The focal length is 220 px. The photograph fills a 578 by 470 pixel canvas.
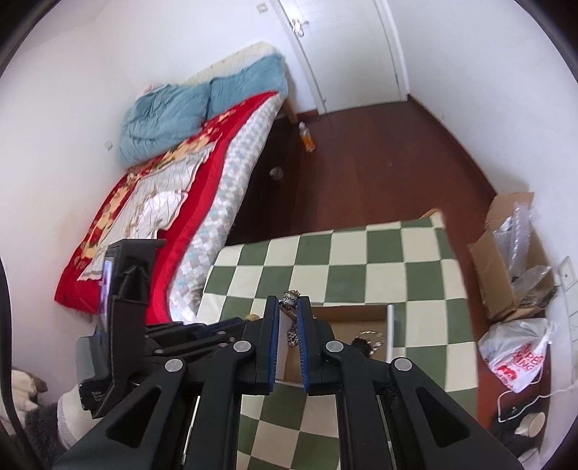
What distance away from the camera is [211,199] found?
0.723 meters

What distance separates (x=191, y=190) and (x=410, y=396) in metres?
0.867

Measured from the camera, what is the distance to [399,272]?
0.367m

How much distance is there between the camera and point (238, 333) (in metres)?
0.200

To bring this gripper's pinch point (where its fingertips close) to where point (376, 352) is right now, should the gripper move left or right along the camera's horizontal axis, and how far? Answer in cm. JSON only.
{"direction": "right", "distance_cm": 14.0}

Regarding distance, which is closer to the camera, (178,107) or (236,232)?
(236,232)

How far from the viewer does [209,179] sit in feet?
2.558

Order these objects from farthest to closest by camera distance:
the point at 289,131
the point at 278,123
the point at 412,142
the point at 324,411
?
the point at 278,123 > the point at 289,131 > the point at 412,142 > the point at 324,411

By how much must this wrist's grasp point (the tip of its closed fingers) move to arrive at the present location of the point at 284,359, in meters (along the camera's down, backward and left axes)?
(0.156, -0.212, 0.006)

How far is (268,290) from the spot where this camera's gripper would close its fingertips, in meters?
0.327

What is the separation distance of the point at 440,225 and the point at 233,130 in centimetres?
104.2

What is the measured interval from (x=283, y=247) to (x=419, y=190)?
35.13 inches

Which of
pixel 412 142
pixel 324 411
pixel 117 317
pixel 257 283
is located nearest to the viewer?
pixel 117 317

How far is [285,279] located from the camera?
0.451 meters

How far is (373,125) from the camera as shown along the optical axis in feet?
4.885

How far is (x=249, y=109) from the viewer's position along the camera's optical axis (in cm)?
120.7

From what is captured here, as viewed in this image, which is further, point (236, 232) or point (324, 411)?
point (236, 232)

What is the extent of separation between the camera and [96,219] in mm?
1320

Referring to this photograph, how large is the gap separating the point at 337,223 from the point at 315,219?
0.408 feet

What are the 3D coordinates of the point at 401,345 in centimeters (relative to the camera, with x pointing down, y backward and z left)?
(15.7, -29.4, -18.1)

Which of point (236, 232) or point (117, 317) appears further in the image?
point (236, 232)

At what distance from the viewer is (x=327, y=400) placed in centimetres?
28.5

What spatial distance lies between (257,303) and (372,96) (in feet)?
7.039

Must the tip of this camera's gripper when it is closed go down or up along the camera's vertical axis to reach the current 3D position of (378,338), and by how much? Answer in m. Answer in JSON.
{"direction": "down", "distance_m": 0.112}

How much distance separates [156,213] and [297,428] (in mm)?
887

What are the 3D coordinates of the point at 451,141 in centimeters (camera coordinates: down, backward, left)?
(-69.0, -105.3, -108.2)

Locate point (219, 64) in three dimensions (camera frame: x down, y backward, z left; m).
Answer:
(-1.657, -1.461, 0.617)
